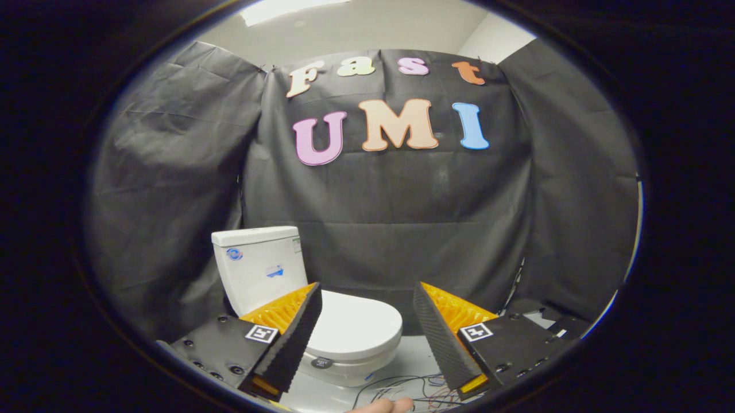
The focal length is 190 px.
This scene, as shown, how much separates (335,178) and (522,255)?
1.075m

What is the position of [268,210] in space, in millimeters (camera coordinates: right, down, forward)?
(-541, -19, 879)

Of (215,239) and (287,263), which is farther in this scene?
(287,263)

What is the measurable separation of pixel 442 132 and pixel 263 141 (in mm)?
957

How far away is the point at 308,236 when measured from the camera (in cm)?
86.7

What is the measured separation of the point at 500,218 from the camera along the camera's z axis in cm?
76.3

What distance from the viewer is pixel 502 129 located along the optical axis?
704 mm

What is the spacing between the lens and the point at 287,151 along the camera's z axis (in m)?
0.867

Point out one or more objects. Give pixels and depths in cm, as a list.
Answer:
- pale floor (413, 350): 62.5 cm

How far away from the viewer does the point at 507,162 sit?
28.62 inches

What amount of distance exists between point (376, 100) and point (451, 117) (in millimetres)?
370

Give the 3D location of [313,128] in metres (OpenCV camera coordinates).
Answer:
(-0.294, -0.495, 0.828)

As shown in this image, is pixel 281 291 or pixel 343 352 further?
pixel 281 291

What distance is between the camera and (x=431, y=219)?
31.84 inches

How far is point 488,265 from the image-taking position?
0.761 metres

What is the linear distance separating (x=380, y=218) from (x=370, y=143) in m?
0.388

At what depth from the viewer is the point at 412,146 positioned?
764mm

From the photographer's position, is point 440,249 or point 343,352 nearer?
point 343,352
